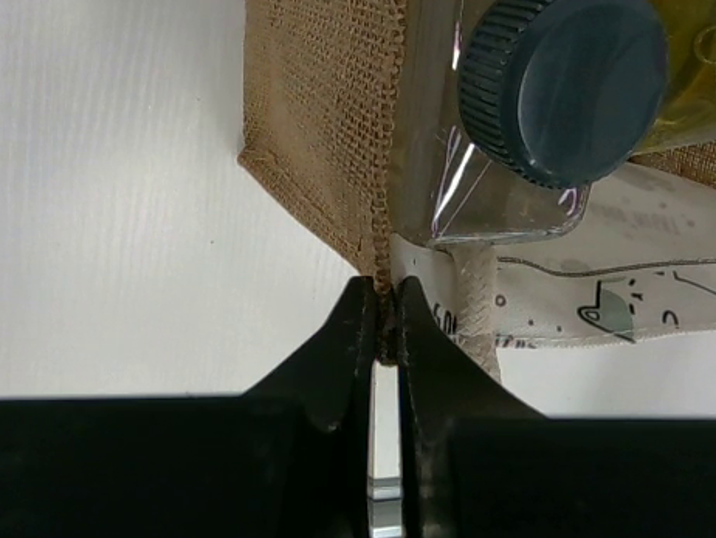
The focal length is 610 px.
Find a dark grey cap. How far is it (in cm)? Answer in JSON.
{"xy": [558, 75], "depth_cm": 9.6}
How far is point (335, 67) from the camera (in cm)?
13.9
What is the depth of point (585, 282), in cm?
18.8
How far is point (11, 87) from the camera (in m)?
0.229
